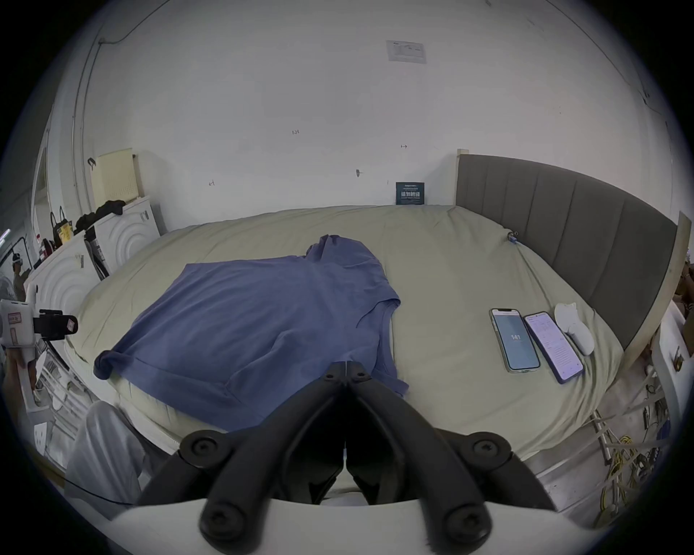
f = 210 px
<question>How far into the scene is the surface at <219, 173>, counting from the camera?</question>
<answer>109.8 cm</answer>
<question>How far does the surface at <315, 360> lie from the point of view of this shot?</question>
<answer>29.5 cm</answer>
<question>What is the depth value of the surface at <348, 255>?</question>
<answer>55.6 cm</answer>
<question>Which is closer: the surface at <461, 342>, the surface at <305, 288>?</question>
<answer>the surface at <461, 342></answer>
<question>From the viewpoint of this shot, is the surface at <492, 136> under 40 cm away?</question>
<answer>no</answer>
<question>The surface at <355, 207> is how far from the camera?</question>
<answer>104.6 cm</answer>
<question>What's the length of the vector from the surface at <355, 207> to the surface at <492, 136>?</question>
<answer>104.0 cm</answer>
